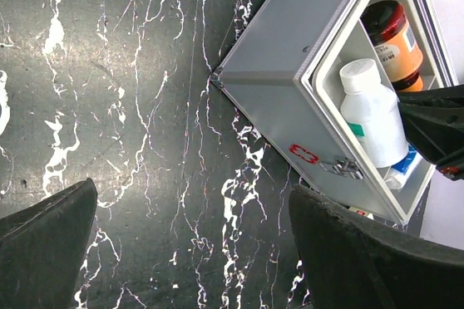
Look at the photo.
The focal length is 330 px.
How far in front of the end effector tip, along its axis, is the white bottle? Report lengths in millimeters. 130
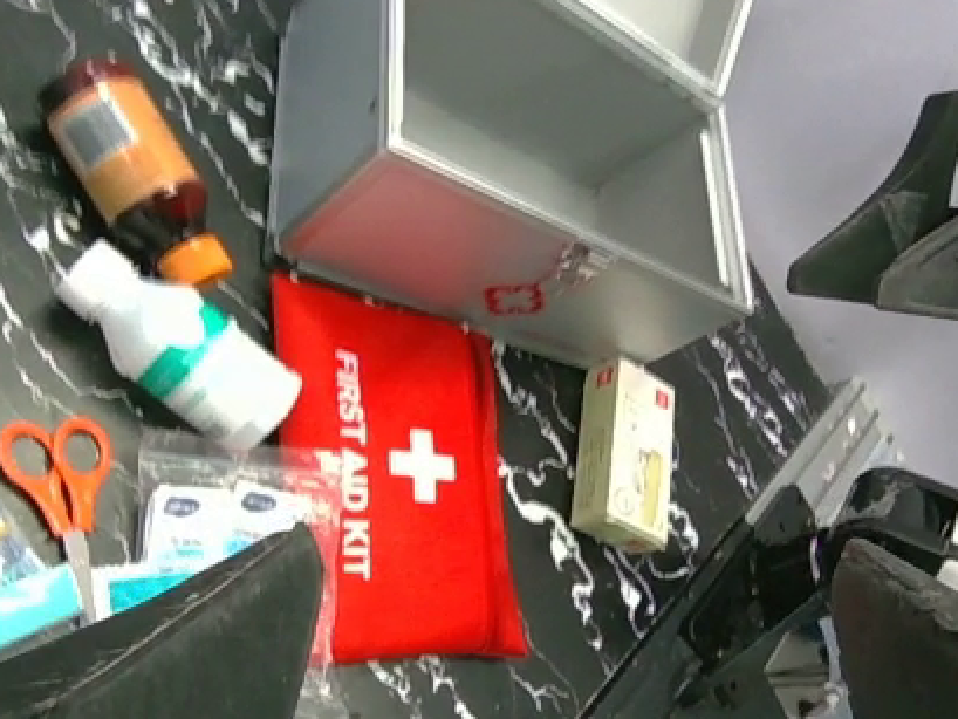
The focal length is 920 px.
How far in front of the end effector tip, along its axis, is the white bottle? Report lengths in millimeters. 183
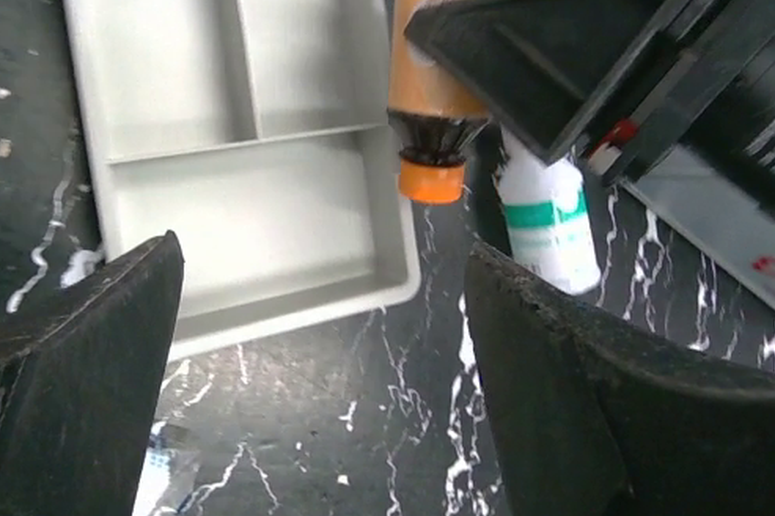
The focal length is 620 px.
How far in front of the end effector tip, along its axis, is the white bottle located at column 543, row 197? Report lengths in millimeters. 126
